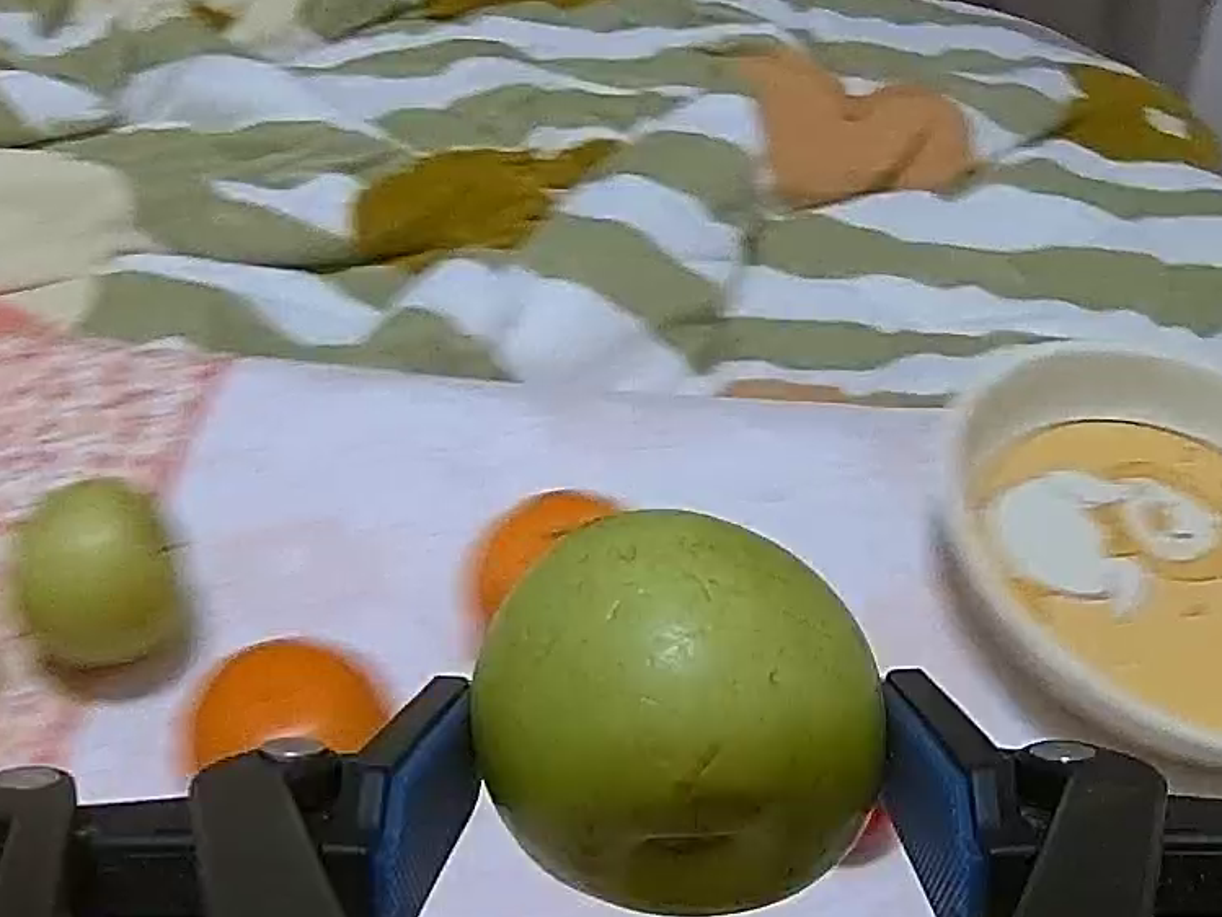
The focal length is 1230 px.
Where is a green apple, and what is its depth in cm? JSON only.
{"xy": [677, 699], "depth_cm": 12.8}
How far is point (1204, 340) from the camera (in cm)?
87.0
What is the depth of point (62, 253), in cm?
74.7
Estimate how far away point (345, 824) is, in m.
0.107
